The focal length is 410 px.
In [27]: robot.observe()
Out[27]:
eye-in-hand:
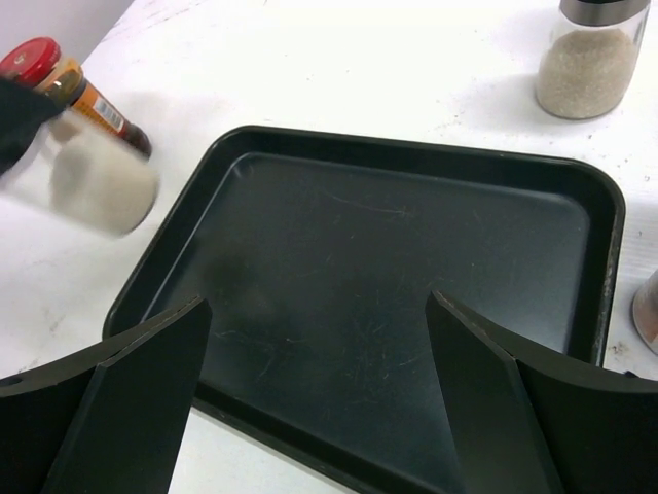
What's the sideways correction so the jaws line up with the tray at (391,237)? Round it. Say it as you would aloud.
right: five centimetres
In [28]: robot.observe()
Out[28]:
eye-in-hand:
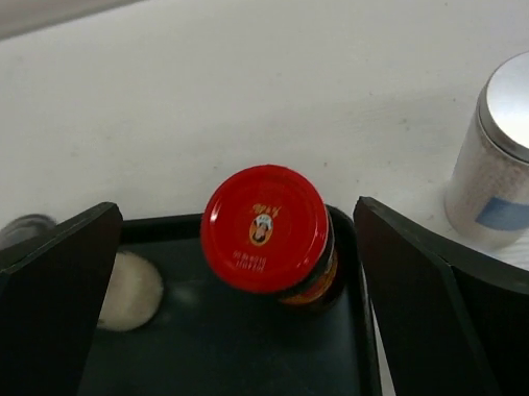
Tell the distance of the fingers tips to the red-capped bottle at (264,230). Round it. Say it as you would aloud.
six centimetres
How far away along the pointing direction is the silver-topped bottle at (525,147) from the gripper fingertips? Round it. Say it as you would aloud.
three centimetres
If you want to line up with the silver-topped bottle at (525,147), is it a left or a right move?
right
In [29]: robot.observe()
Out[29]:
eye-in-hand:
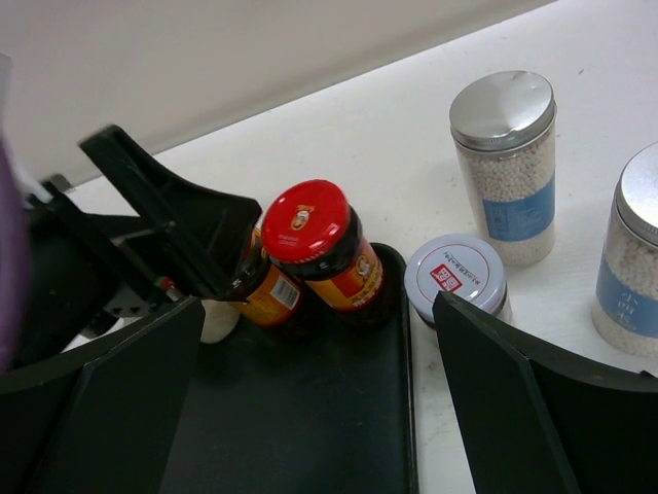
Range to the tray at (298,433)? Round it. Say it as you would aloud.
thirty-four centimetres
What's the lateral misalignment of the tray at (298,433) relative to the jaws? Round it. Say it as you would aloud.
left: two centimetres
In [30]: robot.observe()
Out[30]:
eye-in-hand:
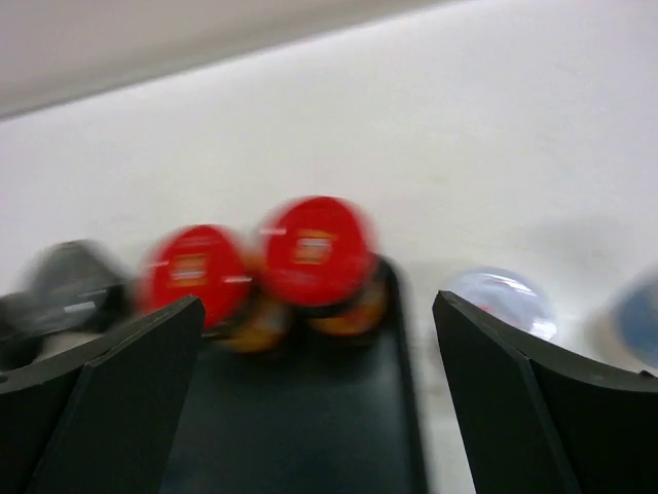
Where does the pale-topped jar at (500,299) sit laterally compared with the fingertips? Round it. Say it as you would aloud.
right: ten centimetres
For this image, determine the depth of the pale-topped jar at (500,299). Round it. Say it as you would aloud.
twenty-three centimetres
